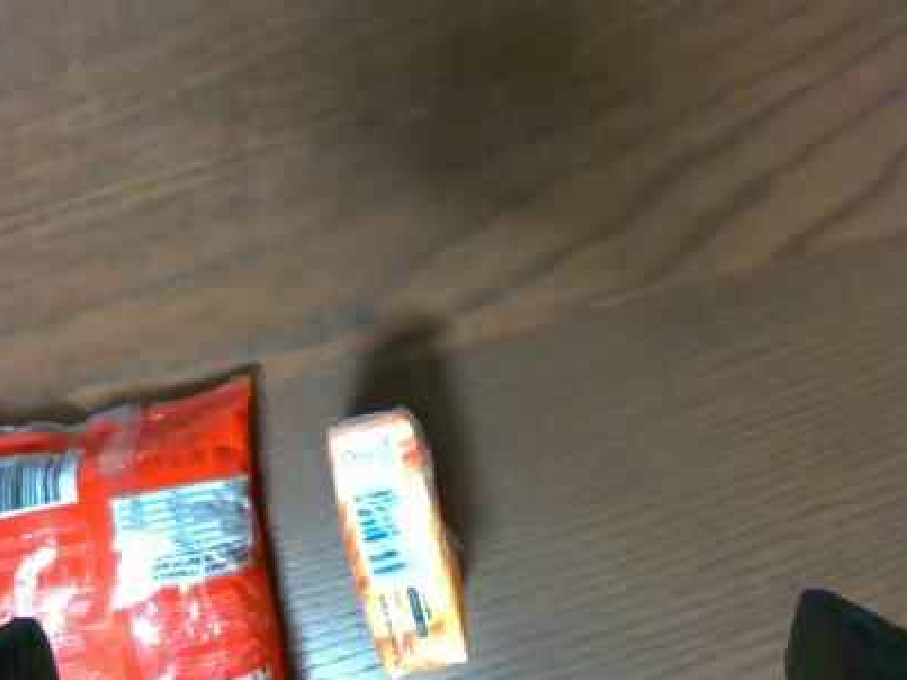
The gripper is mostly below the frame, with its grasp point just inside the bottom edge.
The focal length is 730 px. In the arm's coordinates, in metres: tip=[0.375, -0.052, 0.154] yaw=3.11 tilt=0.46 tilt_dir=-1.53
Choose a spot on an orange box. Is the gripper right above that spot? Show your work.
Orange box: at (392, 525)
Where the gripper would land: (418, 537)
Offset right in the picture: about -0.008 m
Offset up in the picture: about 0.004 m
Picture right, in the arm's axes = (cos(yaw), sin(yaw)) = (cos(3.11), sin(3.11)) = (-1.000, 0.032)
Picture up, in the arm's axes = (-sin(yaw), cos(yaw)) = (-0.032, -1.000)
Move = offset right * picture right + offset up * picture up = -0.008 * (-1.000, 0.032) + 0.004 * (-0.032, -1.000) = (0.008, -0.004) m
Target = tip + move = (0.375, -0.052) + (0.008, -0.004) = (0.383, -0.056) m
Length of the move = sqrt(0.008^2 + (-0.004)^2) = 0.009 m
Lined up (within 0.02 m)? 0.009 < 0.02, so yes
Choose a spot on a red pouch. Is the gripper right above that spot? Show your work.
Red pouch: at (102, 505)
Where the gripper would land: (418, 537)
Offset right in the picture: about -0.101 m
Offset up in the picture: about 0.006 m
Picture right, in the arm's axes = (cos(yaw), sin(yaw)) = (cos(3.11), sin(3.11)) = (-1.000, 0.032)
Picture up, in the arm's axes = (-sin(yaw), cos(yaw)) = (-0.032, -1.000)
Move = offset right * picture right + offset up * picture up = -0.101 * (-1.000, 0.032) + 0.006 * (-0.032, -1.000) = (0.101, -0.009) m
Target = tip + move = (0.375, -0.052) + (0.101, -0.009) = (0.476, -0.061) m
Length of the move = sqrt(0.101^2 + (-0.009)^2) = 0.101 m
Lined up (within 0.02 m)? 0.101 >= 0.02, so no
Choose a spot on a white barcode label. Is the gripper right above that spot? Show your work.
White barcode label: at (12, 485)
Where the gripper would land: (418, 537)
Offset right in the picture: about -0.132 m
Offset up in the picture: about 0.012 m
Picture right, in the arm's axes = (cos(yaw), sin(yaw)) = (cos(3.11), sin(3.11)) = (-1.000, 0.032)
Picture up, in the arm's axes = (-sin(yaw), cos(yaw)) = (-0.032, -1.000)
Move = offset right * picture right + offset up * picture up = -0.132 * (-1.000, 0.032) + 0.012 * (-0.032, -1.000) = (0.132, -0.016) m
Target = tip + move = (0.375, -0.052) + (0.132, -0.016) = (0.507, -0.068) m
Length of the move = sqrt(0.132^2 + (-0.016)^2) = 0.133 m
Lined up (within 0.02 m)? 0.133 >= 0.02, so no
